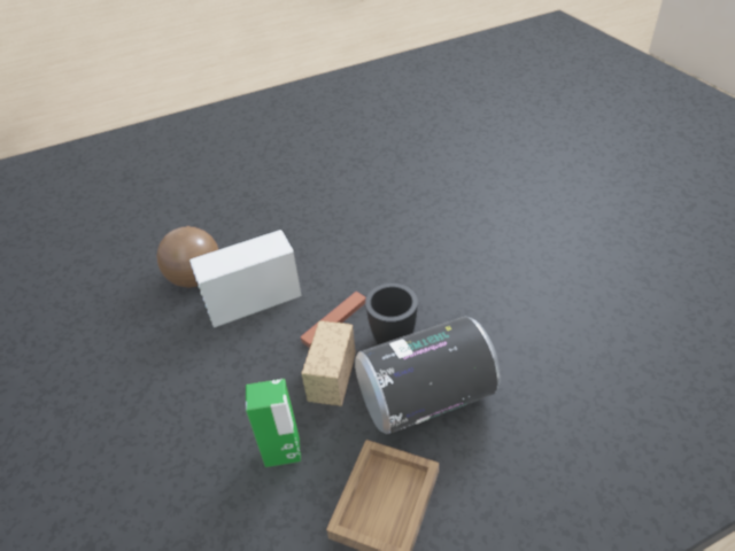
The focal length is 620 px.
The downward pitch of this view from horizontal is 44 degrees.
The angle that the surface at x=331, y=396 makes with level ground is 90 degrees.
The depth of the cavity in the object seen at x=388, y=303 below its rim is 5 cm.
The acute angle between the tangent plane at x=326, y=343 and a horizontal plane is 0 degrees.
